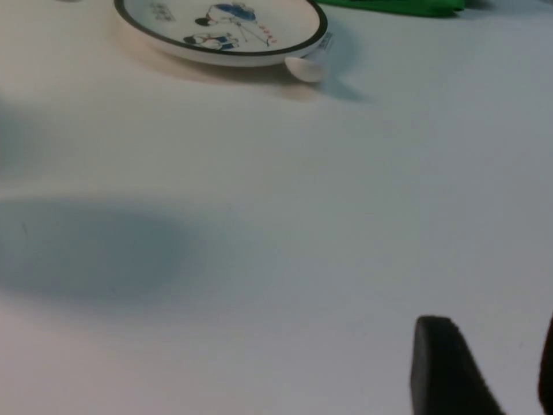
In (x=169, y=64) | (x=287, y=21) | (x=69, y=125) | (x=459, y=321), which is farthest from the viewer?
(x=287, y=21)

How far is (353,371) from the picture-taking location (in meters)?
0.251

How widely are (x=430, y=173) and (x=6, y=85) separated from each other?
0.314 metres

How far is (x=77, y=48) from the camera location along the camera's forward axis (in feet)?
1.466

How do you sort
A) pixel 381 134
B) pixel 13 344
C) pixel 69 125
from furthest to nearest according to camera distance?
1. pixel 381 134
2. pixel 69 125
3. pixel 13 344

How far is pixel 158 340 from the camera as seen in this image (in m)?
0.252

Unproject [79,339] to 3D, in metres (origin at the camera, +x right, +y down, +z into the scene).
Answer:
(-0.091, 0.061, 0.249)

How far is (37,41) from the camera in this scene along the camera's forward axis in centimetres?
44.7

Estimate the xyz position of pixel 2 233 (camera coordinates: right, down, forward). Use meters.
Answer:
(-0.146, 0.014, 0.290)

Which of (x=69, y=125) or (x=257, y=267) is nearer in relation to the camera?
(x=257, y=267)

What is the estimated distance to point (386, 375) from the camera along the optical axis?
25.1cm

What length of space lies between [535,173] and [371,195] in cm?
14.2

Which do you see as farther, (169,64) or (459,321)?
(169,64)

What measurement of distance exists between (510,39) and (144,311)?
521 mm

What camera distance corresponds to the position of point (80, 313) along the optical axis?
25.9 centimetres

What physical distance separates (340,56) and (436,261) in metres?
0.260

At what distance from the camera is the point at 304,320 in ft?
0.885

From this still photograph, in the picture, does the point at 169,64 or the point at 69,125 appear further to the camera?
the point at 169,64

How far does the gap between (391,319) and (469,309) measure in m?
0.048

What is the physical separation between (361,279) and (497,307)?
3.12 inches

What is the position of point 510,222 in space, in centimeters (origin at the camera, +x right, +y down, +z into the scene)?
(15.9, 1.0, 34.6)

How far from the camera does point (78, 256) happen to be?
285 mm

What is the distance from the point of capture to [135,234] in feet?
0.986
